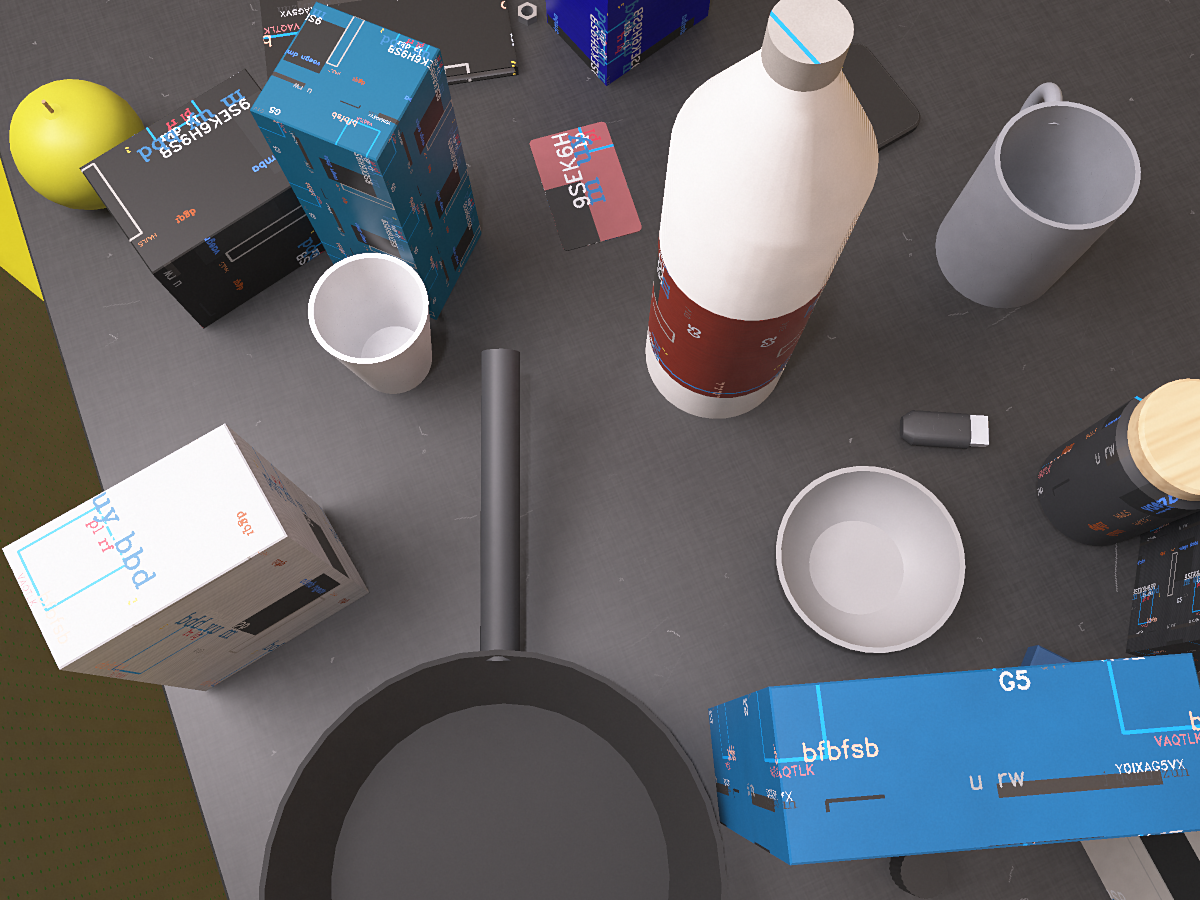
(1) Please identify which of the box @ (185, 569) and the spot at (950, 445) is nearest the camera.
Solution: the box @ (185, 569)
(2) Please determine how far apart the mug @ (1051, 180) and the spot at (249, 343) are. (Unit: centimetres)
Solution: That's roughly 51.7 cm.
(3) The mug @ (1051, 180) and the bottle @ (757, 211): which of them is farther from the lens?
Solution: The more distant is the mug.
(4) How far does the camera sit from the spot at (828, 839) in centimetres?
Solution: The camera is 37.2 cm from the spot at (828, 839).
